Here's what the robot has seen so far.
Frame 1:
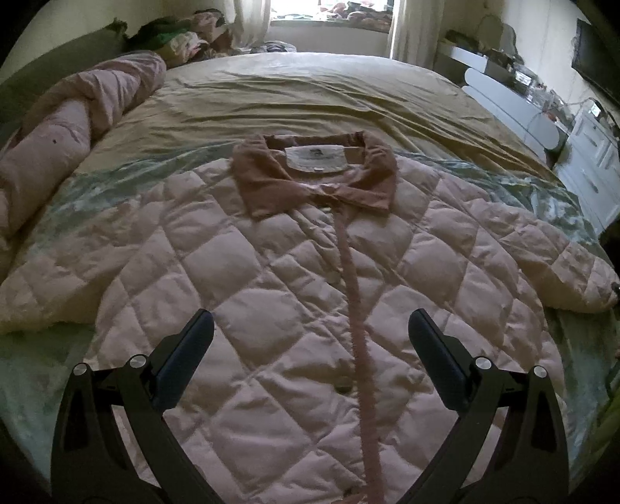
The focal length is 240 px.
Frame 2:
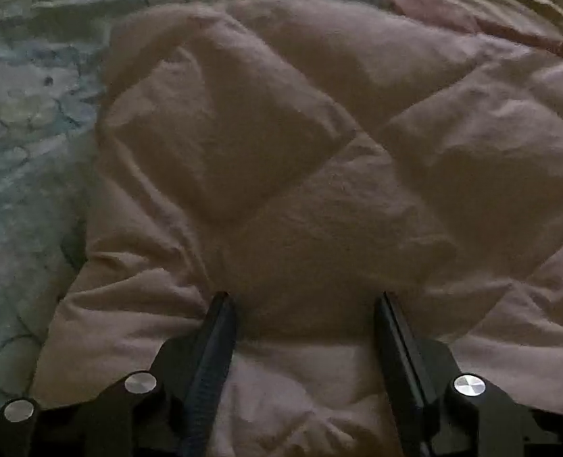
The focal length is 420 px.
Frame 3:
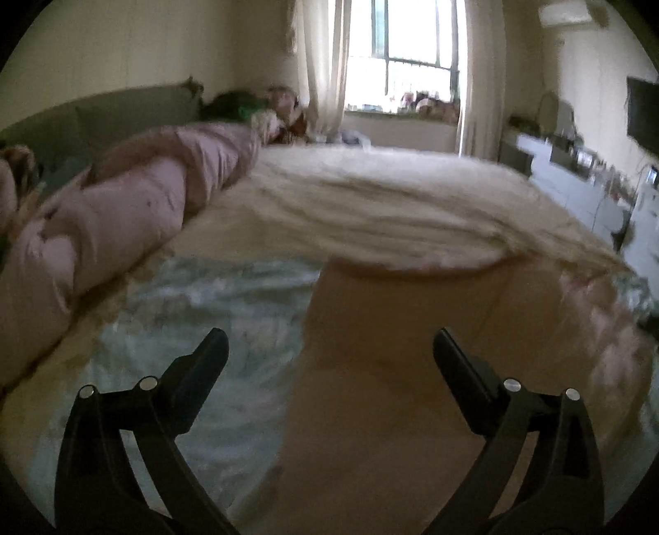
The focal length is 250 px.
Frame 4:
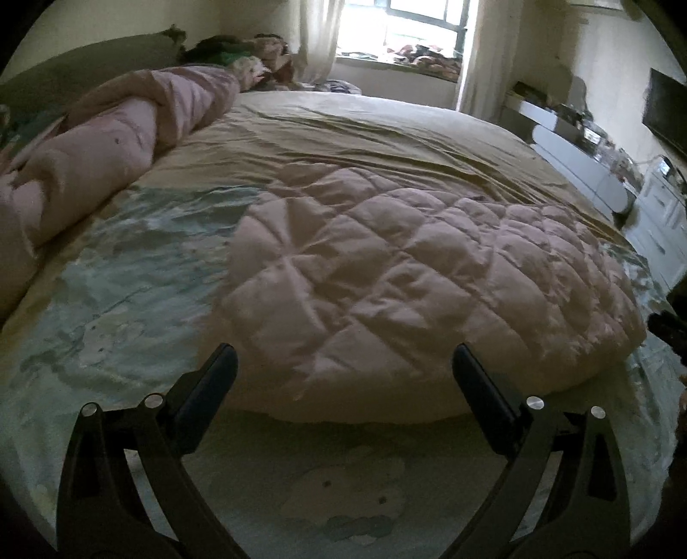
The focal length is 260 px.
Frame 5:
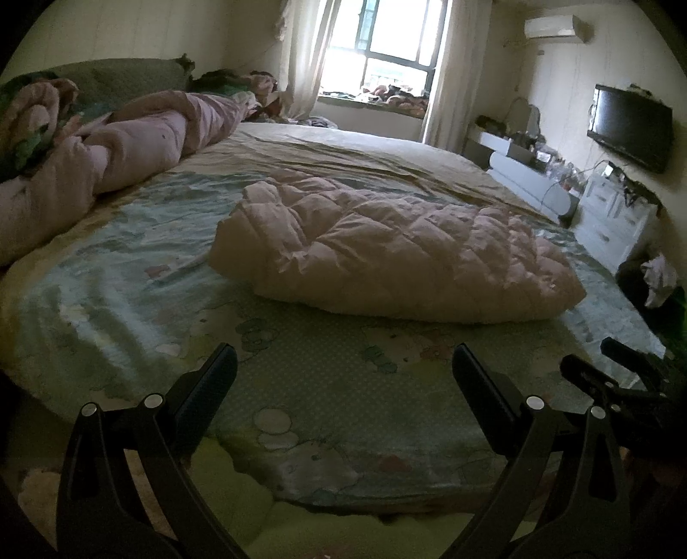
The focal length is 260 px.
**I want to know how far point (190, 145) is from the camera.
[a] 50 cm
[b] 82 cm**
b

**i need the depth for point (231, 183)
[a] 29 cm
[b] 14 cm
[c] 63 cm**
c

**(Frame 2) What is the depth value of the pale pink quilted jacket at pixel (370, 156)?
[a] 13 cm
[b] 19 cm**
a

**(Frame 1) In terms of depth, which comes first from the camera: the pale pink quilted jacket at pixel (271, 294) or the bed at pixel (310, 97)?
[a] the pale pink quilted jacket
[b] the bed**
a

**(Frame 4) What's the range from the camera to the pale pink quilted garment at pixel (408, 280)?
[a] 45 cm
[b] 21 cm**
b

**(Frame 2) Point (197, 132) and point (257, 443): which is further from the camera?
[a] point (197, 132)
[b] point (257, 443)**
a

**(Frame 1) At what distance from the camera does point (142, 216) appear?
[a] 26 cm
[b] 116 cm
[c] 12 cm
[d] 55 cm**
a

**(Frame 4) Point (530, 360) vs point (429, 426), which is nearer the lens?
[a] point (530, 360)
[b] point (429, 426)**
a

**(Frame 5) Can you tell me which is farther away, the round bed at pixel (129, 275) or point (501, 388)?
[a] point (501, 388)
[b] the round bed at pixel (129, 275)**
b

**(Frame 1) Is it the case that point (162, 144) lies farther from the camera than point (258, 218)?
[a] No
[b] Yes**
b

